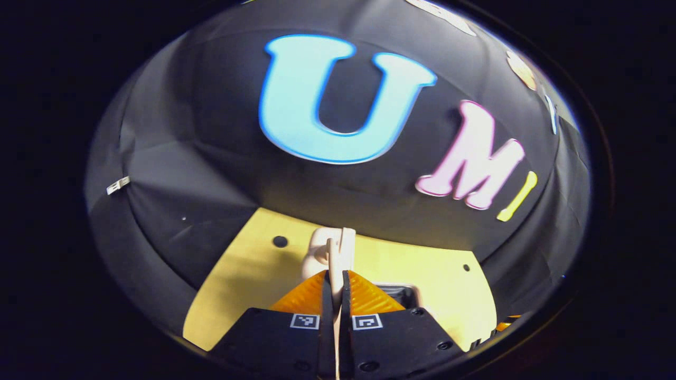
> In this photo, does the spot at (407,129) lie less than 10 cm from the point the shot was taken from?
Nope
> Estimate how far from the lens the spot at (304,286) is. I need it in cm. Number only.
10.2
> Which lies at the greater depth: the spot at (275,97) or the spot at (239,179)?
spot at (239,179)
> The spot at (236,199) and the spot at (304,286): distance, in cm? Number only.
48.0
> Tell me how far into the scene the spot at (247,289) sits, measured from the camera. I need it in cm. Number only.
31.7
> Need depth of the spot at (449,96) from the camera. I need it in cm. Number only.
23.0
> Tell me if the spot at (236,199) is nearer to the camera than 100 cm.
Yep
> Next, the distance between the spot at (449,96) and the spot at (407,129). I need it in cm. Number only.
12.9
